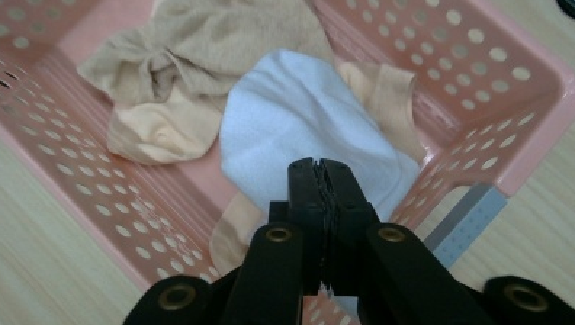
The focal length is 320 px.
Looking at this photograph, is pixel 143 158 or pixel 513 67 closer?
pixel 513 67

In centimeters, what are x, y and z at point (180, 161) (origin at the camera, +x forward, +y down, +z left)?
(22.7, 0.0, 7.6)

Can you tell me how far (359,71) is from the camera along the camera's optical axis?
0.227m

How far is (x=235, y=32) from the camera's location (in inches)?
8.20

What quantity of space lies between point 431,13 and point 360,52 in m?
0.063

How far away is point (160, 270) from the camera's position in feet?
0.511

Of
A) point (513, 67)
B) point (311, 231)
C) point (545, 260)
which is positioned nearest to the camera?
point (311, 231)

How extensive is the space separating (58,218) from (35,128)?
3.37 inches

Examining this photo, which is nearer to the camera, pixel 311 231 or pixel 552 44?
pixel 311 231

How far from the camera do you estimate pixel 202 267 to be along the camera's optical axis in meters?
0.194

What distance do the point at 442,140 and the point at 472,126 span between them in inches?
0.82

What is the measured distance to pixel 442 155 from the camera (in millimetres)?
218

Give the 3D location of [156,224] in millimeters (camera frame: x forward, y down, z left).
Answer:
(192, 38, 80)

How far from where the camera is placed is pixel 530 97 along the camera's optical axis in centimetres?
16.3

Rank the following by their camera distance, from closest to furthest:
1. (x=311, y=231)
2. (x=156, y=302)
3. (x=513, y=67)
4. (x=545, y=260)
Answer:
(x=156, y=302)
(x=311, y=231)
(x=513, y=67)
(x=545, y=260)

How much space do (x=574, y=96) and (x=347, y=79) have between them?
0.408ft

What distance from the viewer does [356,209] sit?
0.077m

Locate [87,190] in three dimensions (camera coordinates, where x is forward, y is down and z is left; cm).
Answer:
(16.4, 1.5, 10.4)

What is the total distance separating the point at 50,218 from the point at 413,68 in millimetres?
281

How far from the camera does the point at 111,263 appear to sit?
22.3cm

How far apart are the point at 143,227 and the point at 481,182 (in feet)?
0.585

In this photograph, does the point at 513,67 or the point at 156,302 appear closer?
the point at 156,302

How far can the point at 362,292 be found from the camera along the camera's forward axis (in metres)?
0.076
